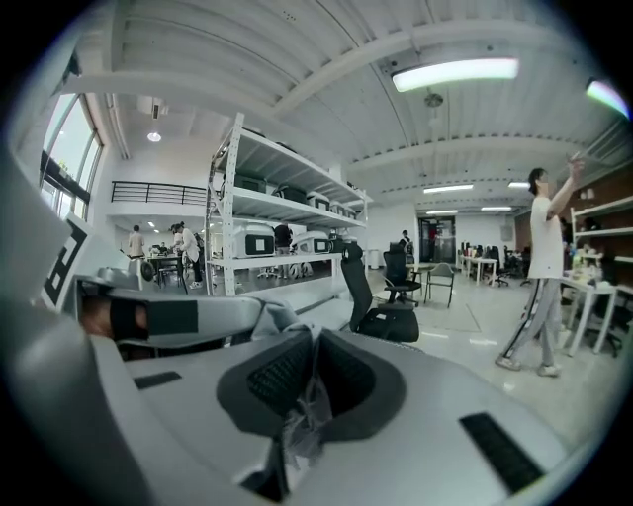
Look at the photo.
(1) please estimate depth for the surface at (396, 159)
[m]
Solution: 2.312 m
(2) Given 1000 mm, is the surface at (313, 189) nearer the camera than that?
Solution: Nope
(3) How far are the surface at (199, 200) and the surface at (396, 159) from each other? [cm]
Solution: 685.9 cm
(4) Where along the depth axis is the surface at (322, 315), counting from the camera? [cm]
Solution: 193.2 cm
